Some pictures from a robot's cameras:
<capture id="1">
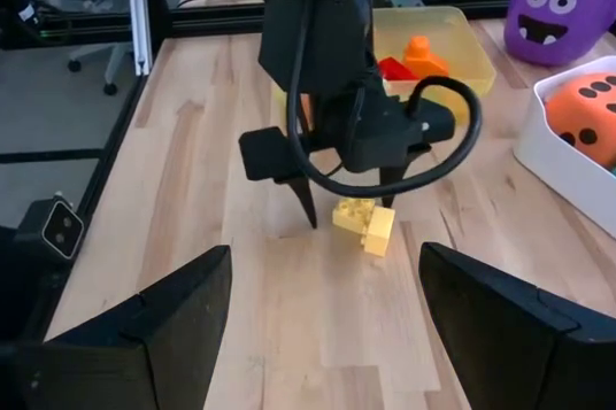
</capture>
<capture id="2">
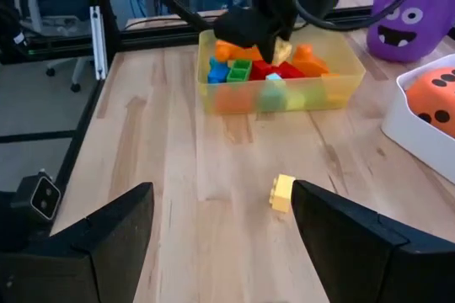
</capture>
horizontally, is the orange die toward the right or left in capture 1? right
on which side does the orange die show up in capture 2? right
